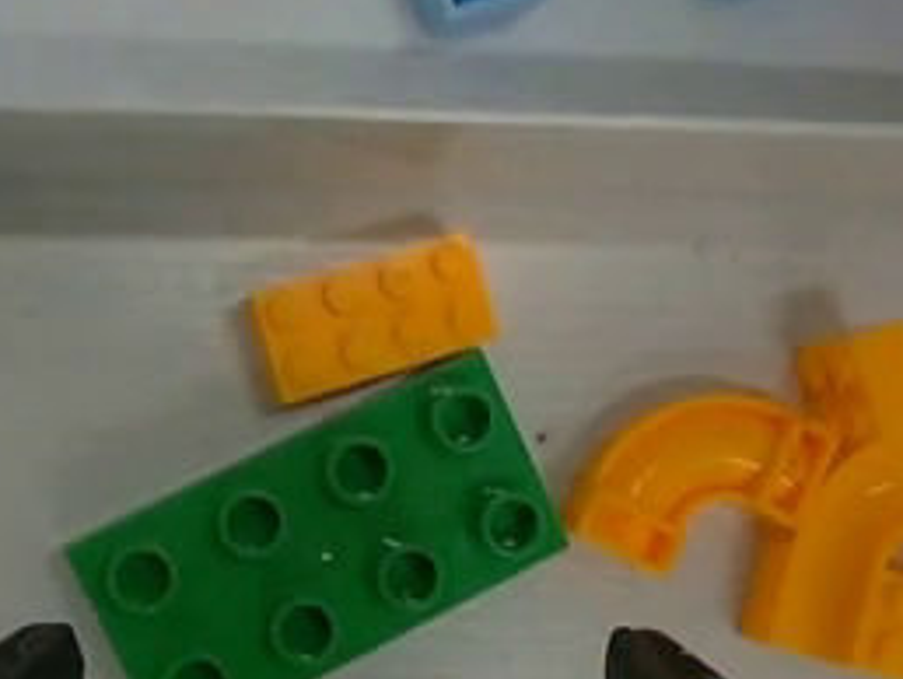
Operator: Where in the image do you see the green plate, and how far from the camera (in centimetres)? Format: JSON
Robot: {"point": [320, 544], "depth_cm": 18}
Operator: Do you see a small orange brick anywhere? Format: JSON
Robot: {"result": true}
